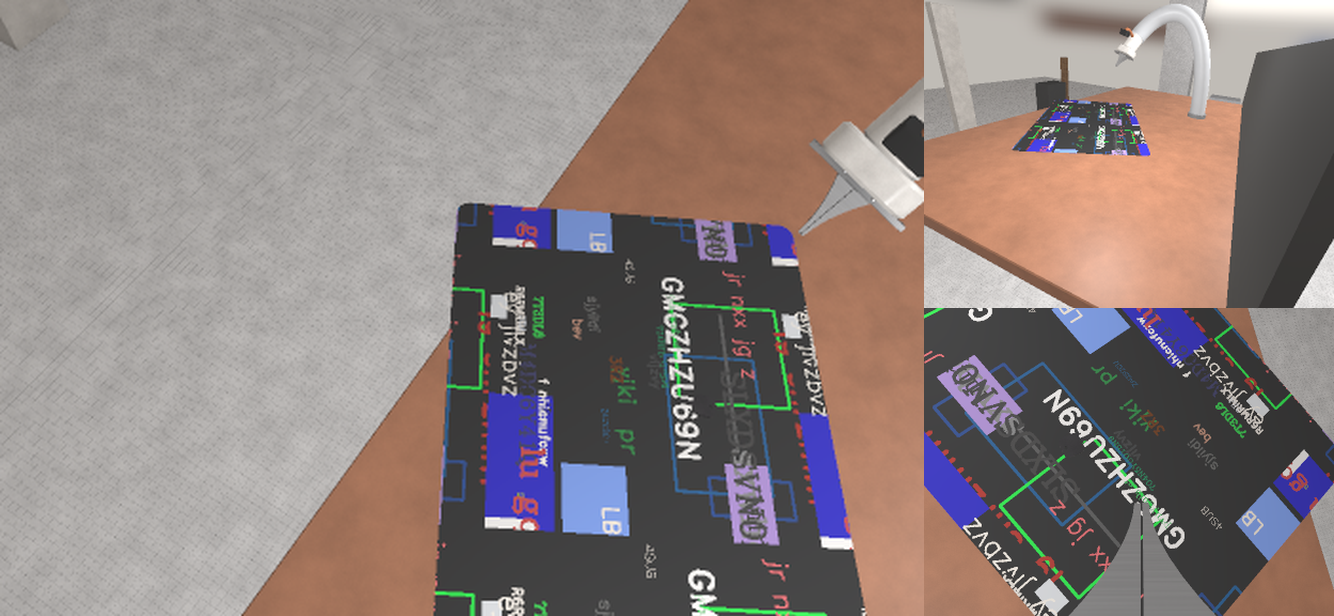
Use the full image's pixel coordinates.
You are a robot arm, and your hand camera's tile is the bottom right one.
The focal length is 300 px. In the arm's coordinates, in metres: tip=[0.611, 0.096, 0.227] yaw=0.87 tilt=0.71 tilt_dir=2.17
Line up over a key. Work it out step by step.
Key: pixel (1074, 444)
Spot straight below the gripper: (1097, 522)
Offset right in the picture ≈ -0.028 m
Offset up in the picture ≈ 0.085 m
Picture right, in the arm's axes = (cos(yaw), sin(yaw)) = (cos(0.87), sin(0.87)) = (0.645, 0.764)
Picture up, in the arm's axes = (-sin(yaw), cos(yaw)) = (-0.764, 0.645)
Move = offset right × picture right + offset up × picture up = -0.028 × (0.645, 0.764) + 0.085 × (-0.764, 0.645) = (-0.083, 0.033) m
Target = tip + move = (0.611, 0.096) + (-0.083, 0.033) = (0.528, 0.129) m
Distance to move = √((-0.083)² + 0.033²) = 0.089 m
Lined up before moving (within 0.02 m)? 0.089 ≥ 0.02, so no
